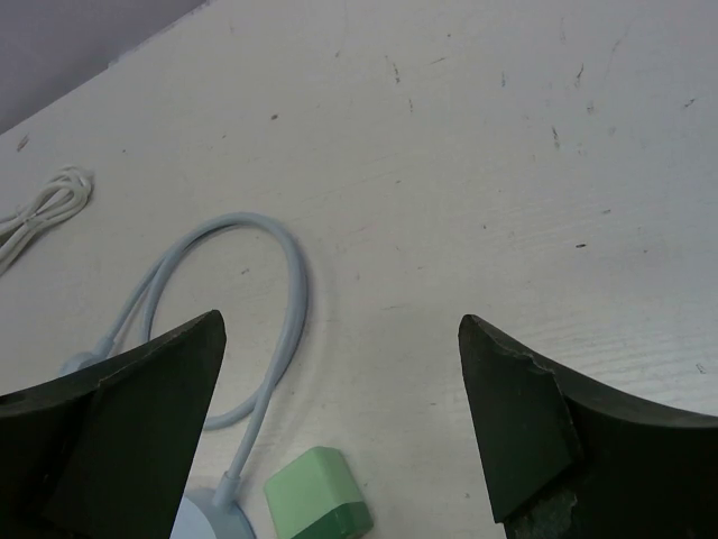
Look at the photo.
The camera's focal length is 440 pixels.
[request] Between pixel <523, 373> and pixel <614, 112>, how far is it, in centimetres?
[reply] Just about 21.1 cm.
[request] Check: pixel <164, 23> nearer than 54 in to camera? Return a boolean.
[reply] True
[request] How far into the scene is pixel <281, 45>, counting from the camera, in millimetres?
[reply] Somewhere near 409 mm.
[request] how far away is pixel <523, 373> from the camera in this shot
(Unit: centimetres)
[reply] It's roughly 9.4 cm from the lens.
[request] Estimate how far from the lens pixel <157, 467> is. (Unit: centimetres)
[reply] It's about 10.2 cm away.
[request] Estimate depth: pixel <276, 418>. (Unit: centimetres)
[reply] 26.9 cm or so.
